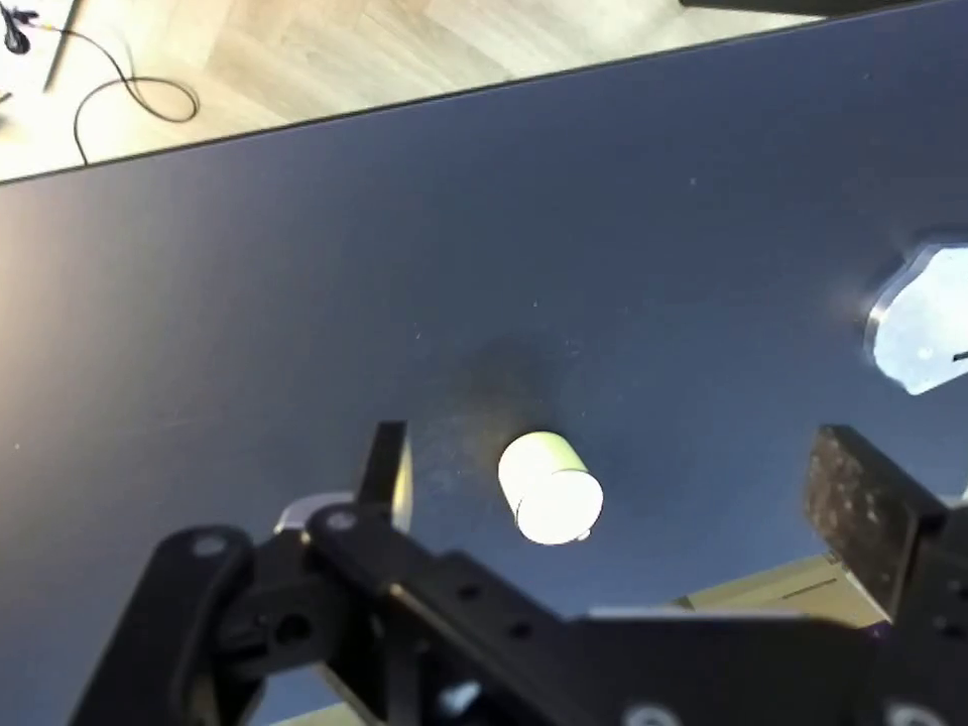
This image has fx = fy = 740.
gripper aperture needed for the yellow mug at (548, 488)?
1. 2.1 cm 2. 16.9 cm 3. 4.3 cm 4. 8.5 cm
4
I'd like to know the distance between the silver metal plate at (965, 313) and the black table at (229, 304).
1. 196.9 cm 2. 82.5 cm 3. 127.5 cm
2
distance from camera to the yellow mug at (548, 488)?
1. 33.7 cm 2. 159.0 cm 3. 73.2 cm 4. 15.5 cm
3
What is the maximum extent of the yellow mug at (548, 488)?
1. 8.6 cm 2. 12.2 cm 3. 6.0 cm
2
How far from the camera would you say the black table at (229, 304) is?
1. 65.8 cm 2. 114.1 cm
1
